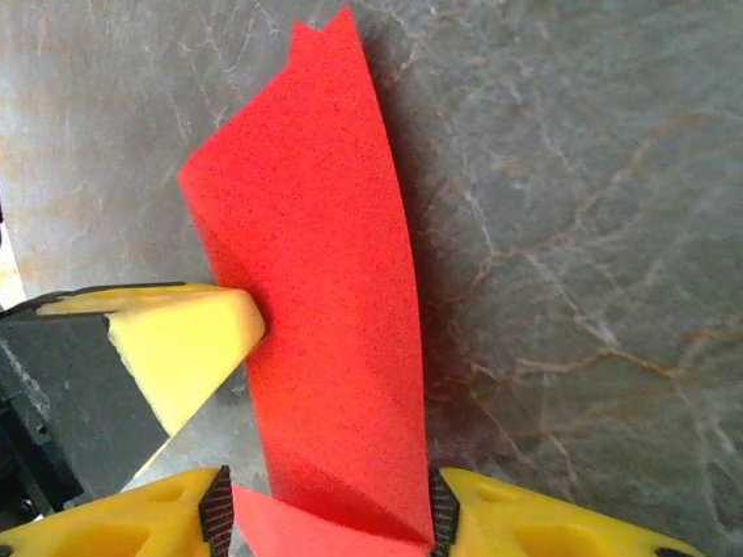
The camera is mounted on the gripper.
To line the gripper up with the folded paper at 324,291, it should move 1 millimetre to the left and 21 millimetres up.
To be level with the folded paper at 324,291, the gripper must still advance 41 millimetres.
